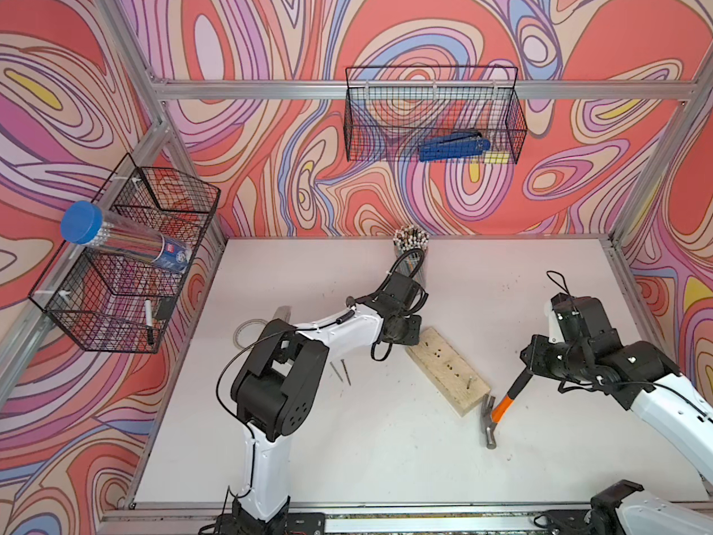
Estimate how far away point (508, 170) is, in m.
1.108
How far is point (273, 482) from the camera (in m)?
0.608
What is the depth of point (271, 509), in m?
0.633
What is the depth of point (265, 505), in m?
0.619
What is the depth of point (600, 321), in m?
0.592
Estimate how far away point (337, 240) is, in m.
1.265
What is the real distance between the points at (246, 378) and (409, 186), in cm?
74.5
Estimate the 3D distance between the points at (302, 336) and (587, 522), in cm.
62.3
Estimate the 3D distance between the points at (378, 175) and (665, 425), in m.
0.852
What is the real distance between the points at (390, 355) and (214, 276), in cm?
59.0
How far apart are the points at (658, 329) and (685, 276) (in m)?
0.175
